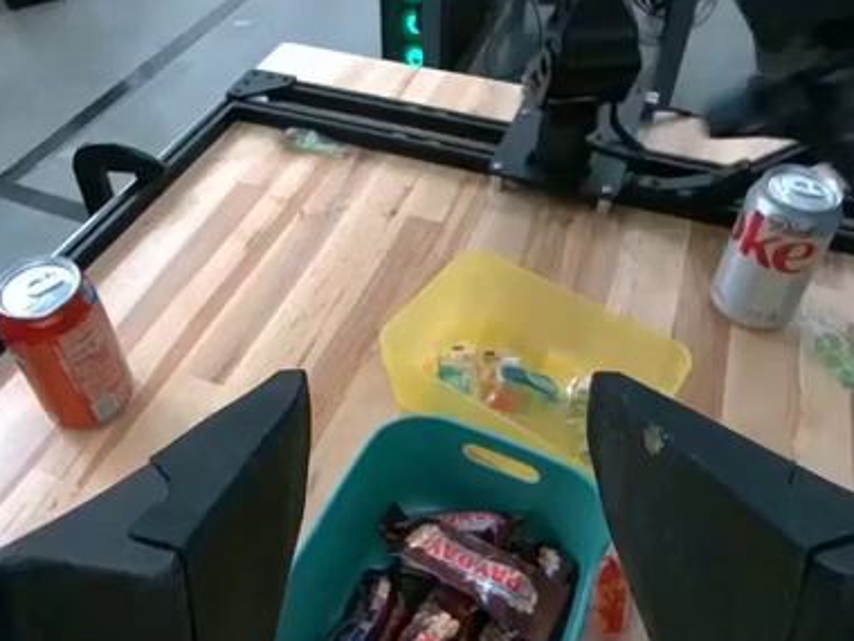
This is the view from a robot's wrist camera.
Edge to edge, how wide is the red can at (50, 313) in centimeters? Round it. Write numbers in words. Six centimetres
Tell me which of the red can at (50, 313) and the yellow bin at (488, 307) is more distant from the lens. The yellow bin
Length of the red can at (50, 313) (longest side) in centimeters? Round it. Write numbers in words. Thirteen centimetres
